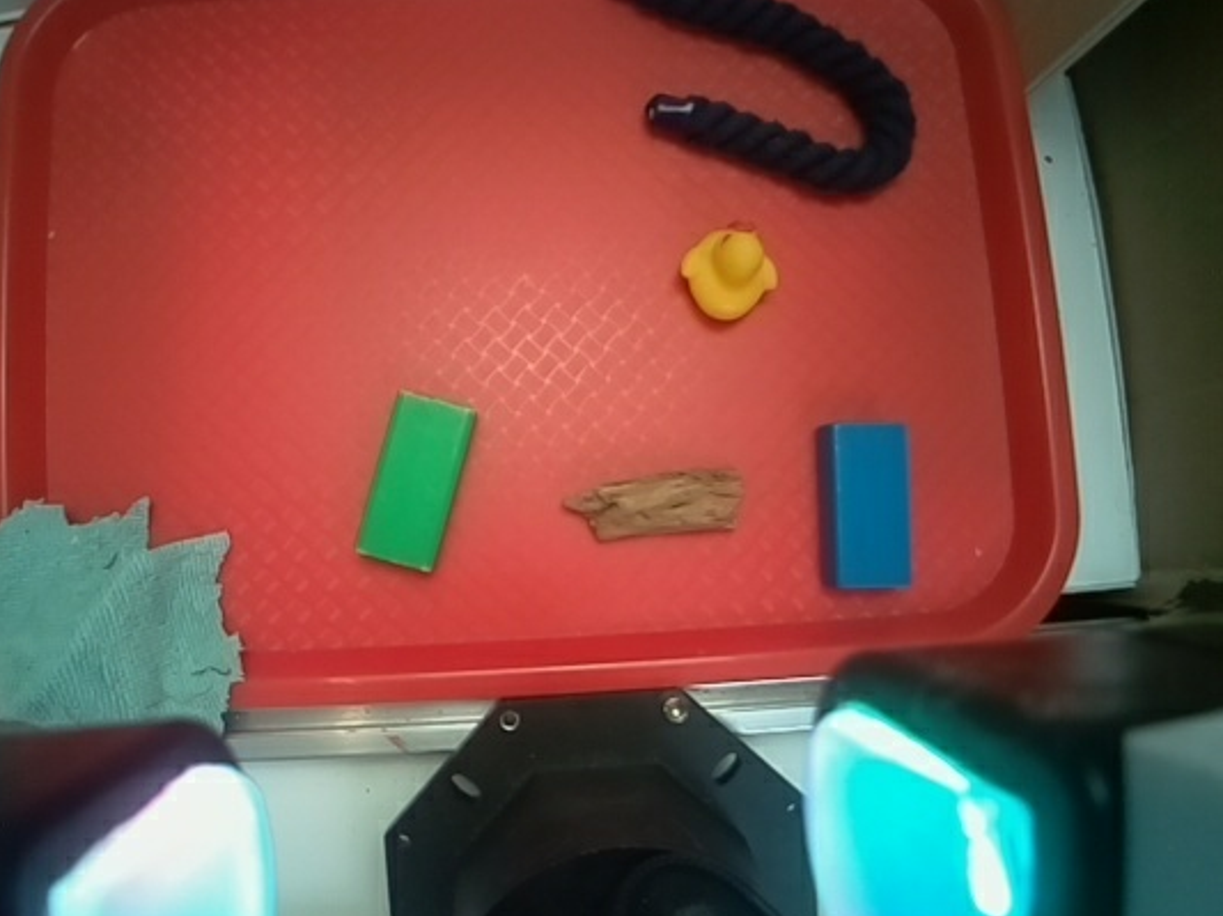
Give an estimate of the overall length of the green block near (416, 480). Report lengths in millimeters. 60
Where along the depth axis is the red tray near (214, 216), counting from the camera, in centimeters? 27.8
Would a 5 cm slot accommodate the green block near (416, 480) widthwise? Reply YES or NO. YES
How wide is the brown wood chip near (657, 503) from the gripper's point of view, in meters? 0.021
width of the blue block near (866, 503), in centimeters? 3.2
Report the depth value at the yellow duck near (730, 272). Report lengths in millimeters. 262
